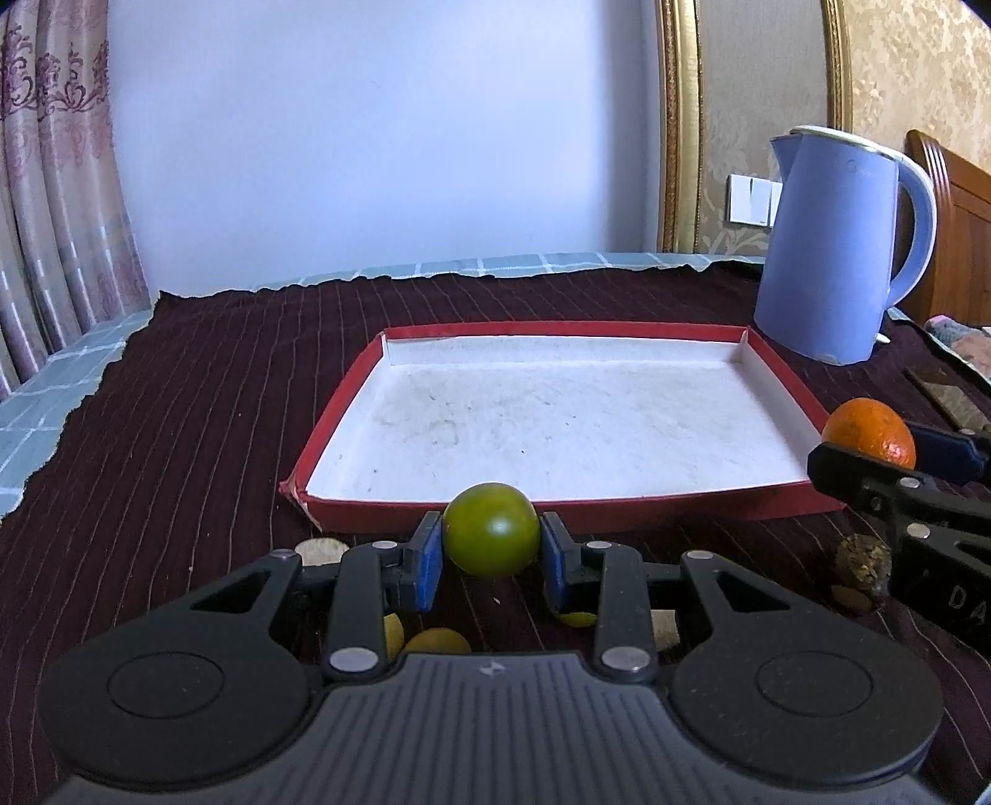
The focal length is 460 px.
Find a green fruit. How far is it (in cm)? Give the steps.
Location: (492, 529)
Opposite edges: (491, 482), (491, 578)
Span in pixels = 578 - 482 = 96 px
Physical span: about 2.9 cm
Depth = focal length * physical span / span in pixels = 460 * 2.9 / 96 = 13.9 cm
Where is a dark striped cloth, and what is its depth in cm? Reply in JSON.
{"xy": [204, 403], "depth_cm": 35.1}
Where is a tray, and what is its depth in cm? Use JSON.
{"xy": [619, 513], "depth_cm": 21.1}
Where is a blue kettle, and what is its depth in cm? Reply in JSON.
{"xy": [836, 248], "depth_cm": 32.1}
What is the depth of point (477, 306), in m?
0.484
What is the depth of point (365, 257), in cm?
89.3
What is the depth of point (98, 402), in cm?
36.2
